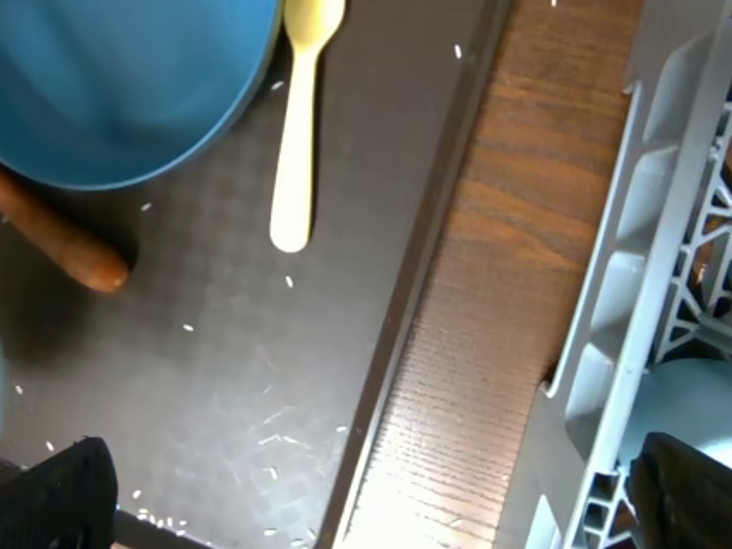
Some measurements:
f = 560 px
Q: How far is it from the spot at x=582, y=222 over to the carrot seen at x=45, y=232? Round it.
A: I get 0.30m.
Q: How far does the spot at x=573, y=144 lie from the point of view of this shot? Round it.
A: The camera is 0.28m from the spot at x=573, y=144.
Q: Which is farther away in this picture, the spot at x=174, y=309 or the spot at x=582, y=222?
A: I think the spot at x=174, y=309.
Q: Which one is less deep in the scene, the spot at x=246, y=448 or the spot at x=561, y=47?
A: The closer one is the spot at x=561, y=47.
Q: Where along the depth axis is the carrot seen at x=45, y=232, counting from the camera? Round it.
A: 0.32m.
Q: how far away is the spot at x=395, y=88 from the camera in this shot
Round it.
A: 0.29m or so.
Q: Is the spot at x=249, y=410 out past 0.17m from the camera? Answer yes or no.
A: Yes
